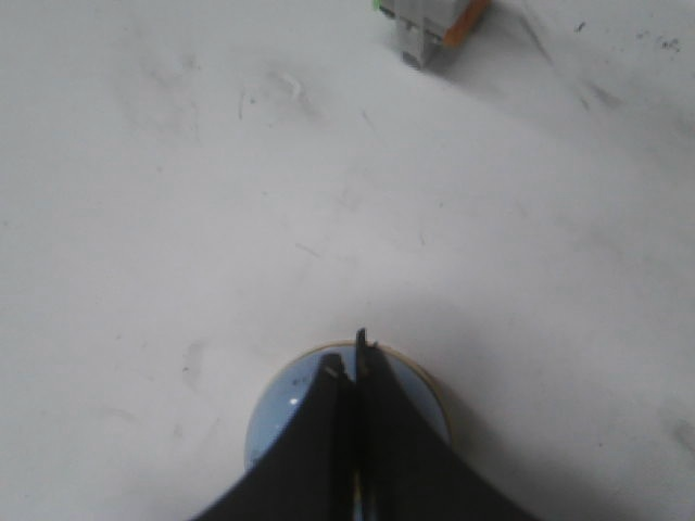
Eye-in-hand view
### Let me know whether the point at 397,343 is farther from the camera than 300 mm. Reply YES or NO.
NO

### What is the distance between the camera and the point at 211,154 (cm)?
Around 20.1 cm.

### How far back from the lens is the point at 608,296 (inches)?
About 7.0 in.

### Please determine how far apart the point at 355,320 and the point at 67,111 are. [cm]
My estimate is 14.0 cm.

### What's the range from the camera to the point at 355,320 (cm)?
I'd estimate 18.3 cm.

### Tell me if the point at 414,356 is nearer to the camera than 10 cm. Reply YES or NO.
NO

